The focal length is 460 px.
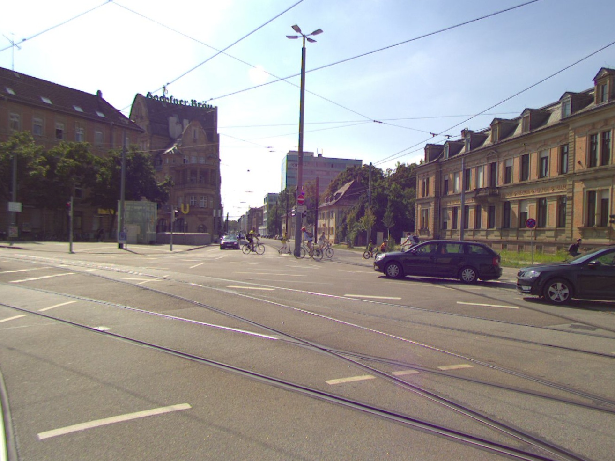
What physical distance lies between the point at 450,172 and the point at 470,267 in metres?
44.1

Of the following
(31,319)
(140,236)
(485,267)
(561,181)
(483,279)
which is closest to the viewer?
(31,319)

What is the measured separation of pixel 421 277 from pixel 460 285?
2.83 metres

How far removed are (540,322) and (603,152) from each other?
30784 mm

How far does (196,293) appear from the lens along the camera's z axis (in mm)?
11029

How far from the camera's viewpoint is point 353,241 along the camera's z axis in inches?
2499

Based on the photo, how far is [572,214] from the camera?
1397 inches

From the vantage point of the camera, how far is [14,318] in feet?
24.8

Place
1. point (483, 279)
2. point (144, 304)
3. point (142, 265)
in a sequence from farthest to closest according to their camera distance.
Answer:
point (142, 265) → point (483, 279) → point (144, 304)

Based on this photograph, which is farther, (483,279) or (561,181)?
(561,181)

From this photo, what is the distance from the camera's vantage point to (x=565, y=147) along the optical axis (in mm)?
37982

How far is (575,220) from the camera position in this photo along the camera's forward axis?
115 feet

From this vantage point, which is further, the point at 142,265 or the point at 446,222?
the point at 446,222

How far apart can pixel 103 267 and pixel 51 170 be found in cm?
4299

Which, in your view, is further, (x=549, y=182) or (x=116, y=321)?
(x=549, y=182)

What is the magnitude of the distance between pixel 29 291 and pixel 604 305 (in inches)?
516

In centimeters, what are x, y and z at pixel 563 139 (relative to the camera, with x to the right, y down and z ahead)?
(2122, -724, 3789)

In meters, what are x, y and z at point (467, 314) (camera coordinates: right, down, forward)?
(3.08, 1.55, 8.79)

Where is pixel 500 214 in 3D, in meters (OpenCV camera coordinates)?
(19.52, -1.52, 46.26)

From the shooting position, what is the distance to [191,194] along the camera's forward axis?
77422 mm

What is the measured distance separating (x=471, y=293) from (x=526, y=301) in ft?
5.39

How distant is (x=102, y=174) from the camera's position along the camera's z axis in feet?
183

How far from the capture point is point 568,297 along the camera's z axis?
10695mm
